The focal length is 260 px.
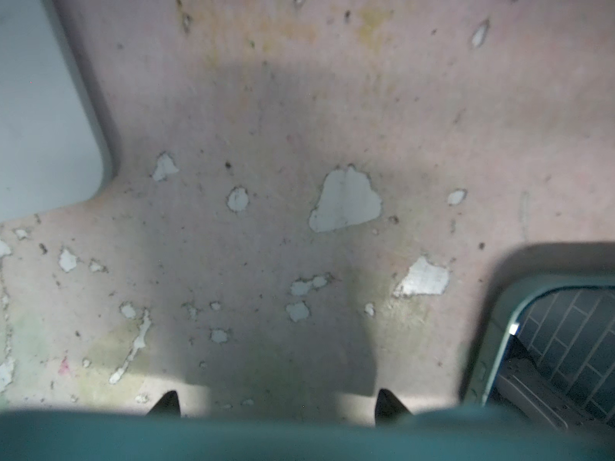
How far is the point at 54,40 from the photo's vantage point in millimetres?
59

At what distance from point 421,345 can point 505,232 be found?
0.139 ft

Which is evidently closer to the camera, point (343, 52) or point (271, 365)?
point (343, 52)

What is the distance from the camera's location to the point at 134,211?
0.249 ft

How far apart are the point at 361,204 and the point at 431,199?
0.020 meters

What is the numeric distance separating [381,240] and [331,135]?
3.3 cm

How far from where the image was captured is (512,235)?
85 millimetres

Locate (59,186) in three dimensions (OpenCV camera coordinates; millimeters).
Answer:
(-70, -12, 66)

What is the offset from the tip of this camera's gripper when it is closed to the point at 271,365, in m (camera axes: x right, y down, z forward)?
(-0.001, -0.010, 0.006)

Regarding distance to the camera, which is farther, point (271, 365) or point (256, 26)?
point (271, 365)

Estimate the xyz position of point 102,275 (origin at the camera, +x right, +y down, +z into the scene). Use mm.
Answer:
(-72, 15, 81)

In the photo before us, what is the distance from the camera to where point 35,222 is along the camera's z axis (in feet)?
0.246

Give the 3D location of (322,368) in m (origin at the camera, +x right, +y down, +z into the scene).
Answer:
(0.005, 0.049, 0.096)

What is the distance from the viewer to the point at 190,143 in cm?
7.2

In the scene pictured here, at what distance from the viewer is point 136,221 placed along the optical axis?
0.251 ft

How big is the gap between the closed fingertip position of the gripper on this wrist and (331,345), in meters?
0.028

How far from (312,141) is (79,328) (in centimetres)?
10.6

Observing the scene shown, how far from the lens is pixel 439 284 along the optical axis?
8.8 centimetres

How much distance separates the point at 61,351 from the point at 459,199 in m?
0.151

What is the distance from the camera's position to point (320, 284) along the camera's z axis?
8.6 centimetres

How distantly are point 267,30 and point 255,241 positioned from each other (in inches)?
2.04

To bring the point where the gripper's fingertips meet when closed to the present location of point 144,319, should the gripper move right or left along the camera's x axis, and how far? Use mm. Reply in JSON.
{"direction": "left", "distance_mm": 48}

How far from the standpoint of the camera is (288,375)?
0.096 meters

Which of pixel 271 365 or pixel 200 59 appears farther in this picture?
pixel 271 365
